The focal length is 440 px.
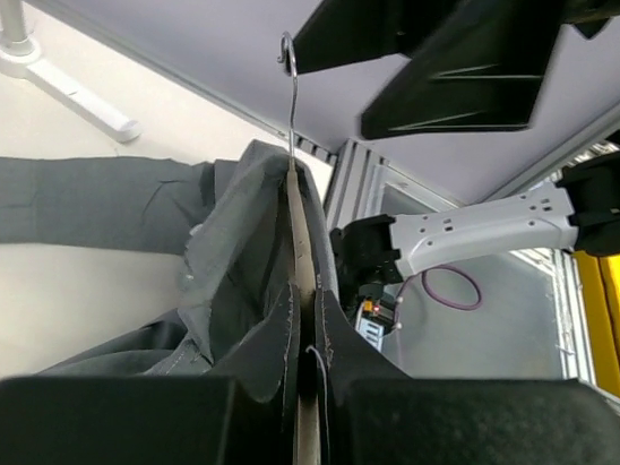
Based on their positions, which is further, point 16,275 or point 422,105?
point 16,275

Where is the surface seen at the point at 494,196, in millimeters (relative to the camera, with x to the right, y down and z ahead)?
(361, -70, 853)

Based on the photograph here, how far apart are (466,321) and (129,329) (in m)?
0.524

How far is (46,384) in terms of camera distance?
0.113ft

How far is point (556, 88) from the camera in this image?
668 millimetres

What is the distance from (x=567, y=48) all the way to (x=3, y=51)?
0.761 metres

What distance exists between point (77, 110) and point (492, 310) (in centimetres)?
72.7

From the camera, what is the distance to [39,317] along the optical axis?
460 mm

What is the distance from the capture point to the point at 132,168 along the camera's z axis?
593 millimetres

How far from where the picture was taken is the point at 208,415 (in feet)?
0.108

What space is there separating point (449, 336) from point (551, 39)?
0.588 m

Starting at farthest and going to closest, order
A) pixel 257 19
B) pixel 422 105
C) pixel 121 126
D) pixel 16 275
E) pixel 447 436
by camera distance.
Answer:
pixel 257 19, pixel 121 126, pixel 16 275, pixel 422 105, pixel 447 436

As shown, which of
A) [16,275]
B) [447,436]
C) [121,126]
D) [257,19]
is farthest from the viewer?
[257,19]

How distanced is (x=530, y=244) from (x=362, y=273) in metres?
0.190

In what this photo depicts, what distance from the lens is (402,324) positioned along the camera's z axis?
2.193 ft

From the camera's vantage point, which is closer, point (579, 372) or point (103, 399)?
point (103, 399)

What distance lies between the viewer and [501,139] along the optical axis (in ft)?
2.495

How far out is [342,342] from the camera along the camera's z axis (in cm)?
9.4

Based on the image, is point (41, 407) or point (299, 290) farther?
point (299, 290)

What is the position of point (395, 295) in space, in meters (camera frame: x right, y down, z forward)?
(0.134, 0.100, 0.690)

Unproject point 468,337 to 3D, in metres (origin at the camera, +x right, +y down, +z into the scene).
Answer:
(0.260, 0.173, 0.713)

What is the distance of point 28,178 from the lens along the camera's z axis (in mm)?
526

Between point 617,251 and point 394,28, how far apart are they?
366mm
